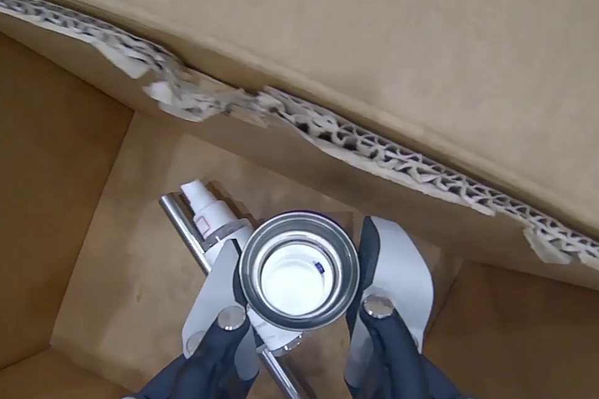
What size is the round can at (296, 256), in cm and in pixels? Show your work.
Physical span ≈ 4.0 cm
Opposite edges: (288, 212), (311, 330)
Apparent span = √((311 - 288)² + (330 - 212)²) = 120 px
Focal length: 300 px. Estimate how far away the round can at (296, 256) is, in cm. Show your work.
Distance from the camera = focal length · physical span / apparent span = 300 · 4.0 / 120 = 10.0 cm
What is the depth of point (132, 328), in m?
0.256
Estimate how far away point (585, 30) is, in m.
0.078
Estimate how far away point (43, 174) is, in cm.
18.4
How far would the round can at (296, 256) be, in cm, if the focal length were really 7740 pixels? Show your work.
Distance from the camera = focal length · physical span / apparent span = 7740 · 4.0 / 120 = 258.0 cm
